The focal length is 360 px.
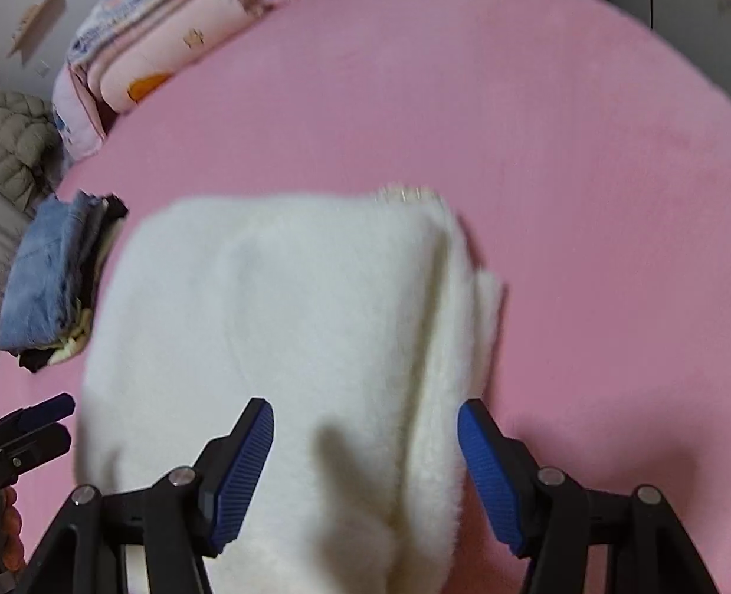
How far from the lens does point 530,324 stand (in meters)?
0.189

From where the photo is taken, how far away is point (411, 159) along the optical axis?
29.4cm

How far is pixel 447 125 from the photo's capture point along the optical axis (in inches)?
11.77

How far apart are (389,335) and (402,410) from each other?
0.115ft

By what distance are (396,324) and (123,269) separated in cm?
25.9

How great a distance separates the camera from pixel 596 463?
0.139 meters

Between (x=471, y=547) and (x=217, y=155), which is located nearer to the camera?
(x=471, y=547)

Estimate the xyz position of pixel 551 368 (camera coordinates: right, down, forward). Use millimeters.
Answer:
(100, 38, 173)

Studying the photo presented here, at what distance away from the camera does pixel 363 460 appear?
145 millimetres

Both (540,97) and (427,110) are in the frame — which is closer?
(540,97)

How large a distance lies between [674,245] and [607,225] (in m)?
0.051

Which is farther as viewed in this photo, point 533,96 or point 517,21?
point 517,21

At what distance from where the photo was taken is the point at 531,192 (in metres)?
0.231

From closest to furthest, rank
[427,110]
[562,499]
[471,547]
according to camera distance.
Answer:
[562,499] → [471,547] → [427,110]

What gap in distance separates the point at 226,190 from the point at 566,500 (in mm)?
432

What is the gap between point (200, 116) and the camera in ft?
1.903

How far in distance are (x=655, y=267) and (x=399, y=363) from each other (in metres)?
0.171

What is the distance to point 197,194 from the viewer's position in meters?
0.426

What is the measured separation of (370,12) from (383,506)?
0.738 m

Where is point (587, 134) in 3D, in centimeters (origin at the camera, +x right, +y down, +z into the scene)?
(18.2, -13.5, 23.4)

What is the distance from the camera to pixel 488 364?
18.3cm

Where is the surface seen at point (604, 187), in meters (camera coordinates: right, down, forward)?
(0.170, -0.079, 0.208)

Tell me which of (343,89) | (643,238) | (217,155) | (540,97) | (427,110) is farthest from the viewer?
(217,155)
